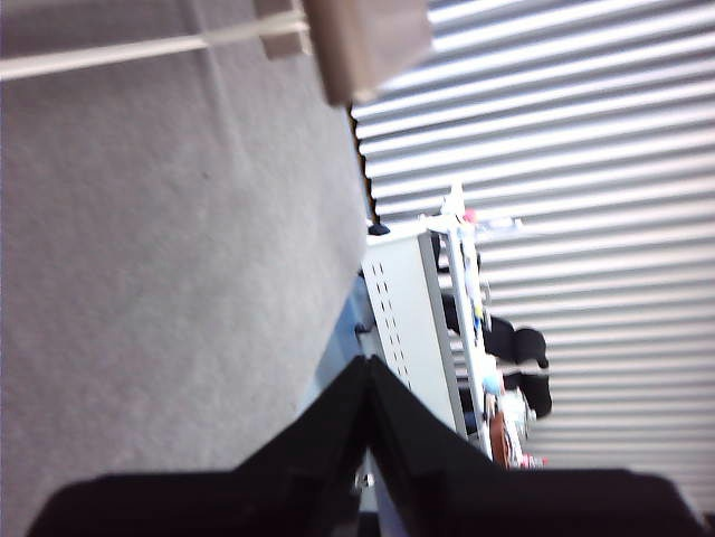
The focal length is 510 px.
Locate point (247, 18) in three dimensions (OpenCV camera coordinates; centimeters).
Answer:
(-10.8, -22.9, 46.6)

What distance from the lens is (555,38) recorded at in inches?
94.46

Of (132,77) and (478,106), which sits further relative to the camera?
(478,106)

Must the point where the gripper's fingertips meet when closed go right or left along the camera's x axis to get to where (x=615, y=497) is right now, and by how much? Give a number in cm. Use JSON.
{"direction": "right", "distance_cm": 2.5}

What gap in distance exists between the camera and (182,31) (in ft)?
1.212

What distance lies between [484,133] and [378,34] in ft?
8.861

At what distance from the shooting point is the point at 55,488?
0.798ft

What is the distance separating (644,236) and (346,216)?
2510 millimetres

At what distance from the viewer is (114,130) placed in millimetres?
295

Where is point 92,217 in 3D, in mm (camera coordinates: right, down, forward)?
(-148, -28, 276)

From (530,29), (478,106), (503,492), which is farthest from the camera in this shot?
(478,106)

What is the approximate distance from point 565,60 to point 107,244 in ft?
8.528

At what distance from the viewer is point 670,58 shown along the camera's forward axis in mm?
2326

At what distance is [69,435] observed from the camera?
0.254 meters

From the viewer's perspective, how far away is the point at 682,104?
239.0cm

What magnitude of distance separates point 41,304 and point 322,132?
437mm

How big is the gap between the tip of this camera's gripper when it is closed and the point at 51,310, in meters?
0.199

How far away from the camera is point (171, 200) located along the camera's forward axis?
34.0 centimetres

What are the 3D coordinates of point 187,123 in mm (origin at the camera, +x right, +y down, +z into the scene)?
(-128, -104, 364)

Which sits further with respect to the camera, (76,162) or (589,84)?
(589,84)

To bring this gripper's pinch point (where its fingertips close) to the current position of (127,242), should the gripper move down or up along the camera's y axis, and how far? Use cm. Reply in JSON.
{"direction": "up", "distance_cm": 4.6}

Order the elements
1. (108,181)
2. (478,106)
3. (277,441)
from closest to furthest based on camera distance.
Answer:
(277,441) < (108,181) < (478,106)

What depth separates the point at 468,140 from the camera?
2708mm

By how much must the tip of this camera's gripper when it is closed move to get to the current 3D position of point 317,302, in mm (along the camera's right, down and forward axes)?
(-55, 8, 446)

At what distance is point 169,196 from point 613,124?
262.8 centimetres

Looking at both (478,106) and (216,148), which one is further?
(478,106)

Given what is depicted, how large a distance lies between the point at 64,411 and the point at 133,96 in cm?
18.6
